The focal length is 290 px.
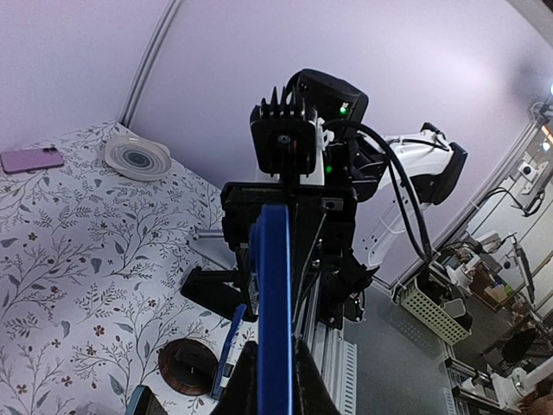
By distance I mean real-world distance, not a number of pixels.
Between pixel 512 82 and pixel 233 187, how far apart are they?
82.2 centimetres

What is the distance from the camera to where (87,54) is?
53.0cm

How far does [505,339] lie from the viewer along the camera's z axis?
2237mm

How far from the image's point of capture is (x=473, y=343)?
2506 mm

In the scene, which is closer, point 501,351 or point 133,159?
point 133,159

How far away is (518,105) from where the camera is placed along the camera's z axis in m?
0.585

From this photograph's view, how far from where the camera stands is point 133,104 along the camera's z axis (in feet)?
2.663

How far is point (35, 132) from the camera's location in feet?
1.680

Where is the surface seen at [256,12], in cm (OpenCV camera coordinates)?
(-4.6, -50.1, 66.2)

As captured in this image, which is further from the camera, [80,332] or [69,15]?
[69,15]

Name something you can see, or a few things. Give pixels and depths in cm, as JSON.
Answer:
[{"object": "white dish", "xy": [139, 157], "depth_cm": 70.8}, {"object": "pink phone", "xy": [34, 159], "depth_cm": 48.2}]

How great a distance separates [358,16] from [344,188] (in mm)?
627

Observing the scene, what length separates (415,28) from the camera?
0.589 meters

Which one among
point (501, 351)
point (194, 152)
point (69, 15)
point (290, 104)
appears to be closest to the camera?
point (290, 104)

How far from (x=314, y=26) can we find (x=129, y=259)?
676 mm

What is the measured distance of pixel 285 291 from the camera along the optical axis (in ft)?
0.220

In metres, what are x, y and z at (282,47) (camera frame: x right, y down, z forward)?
(0.022, -0.400, 0.688)

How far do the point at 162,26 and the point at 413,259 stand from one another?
1.025 metres
